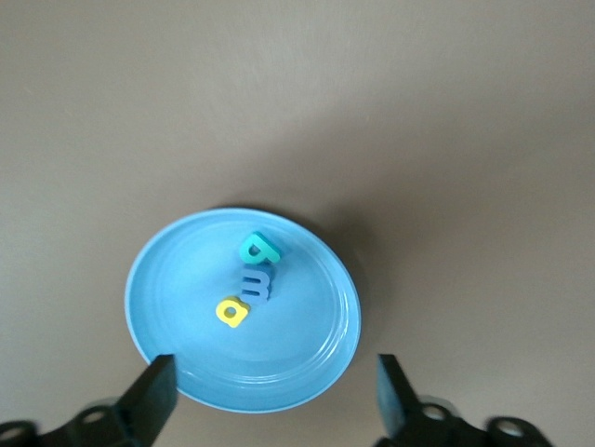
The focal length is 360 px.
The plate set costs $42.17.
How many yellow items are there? One
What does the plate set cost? $42.17
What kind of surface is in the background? A plain grey-beige surface
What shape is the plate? Round
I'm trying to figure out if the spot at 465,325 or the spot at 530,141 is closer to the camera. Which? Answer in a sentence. That's the spot at 530,141.
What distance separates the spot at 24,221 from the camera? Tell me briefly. Somewhere near 30.6 centimetres.
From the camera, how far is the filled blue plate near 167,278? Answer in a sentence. The filled blue plate near 167,278 sits about 30.6 centimetres away.
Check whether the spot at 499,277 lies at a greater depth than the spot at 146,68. yes
